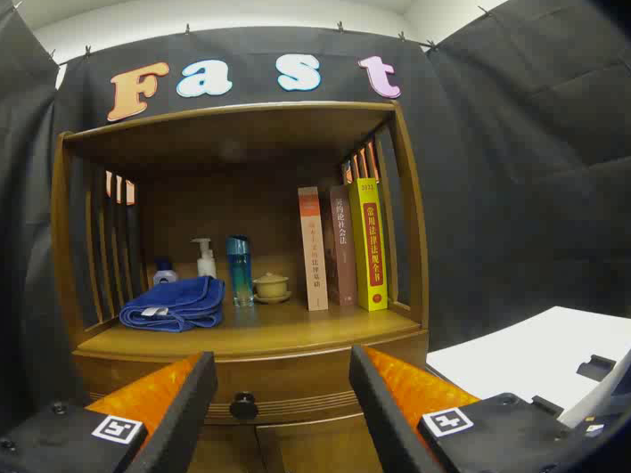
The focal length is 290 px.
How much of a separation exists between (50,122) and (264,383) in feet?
5.159

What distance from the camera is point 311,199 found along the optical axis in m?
0.604

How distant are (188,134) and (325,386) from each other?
52.8 centimetres

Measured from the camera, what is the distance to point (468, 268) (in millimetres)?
1176

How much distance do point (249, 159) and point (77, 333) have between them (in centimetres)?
56.0

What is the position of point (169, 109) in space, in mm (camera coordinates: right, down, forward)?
(-610, -643, 1036)

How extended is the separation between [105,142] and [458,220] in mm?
1285

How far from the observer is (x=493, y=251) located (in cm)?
117.0

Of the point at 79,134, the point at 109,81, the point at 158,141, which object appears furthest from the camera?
the point at 109,81

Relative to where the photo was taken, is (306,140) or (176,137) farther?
(306,140)

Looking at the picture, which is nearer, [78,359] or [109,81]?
[78,359]

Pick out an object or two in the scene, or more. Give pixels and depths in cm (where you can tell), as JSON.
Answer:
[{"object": "white table", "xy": [544, 356]}, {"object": "wooden cabinet", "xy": [241, 344], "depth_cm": 40.7}, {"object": "small lidded cup", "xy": [270, 288], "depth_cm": 66.9}, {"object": "folded blue towel", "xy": [176, 305], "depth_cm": 48.1}, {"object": "dark round knob", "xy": [243, 404], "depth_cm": 33.0}]

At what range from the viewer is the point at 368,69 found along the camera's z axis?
1.240 m

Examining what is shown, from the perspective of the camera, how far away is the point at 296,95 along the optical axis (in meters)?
1.144

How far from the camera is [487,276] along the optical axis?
119.3 centimetres

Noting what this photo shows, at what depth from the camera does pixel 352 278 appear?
0.608 m

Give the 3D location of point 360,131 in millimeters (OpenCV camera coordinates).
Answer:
(93, -235, 535)

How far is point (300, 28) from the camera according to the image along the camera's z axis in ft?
4.056
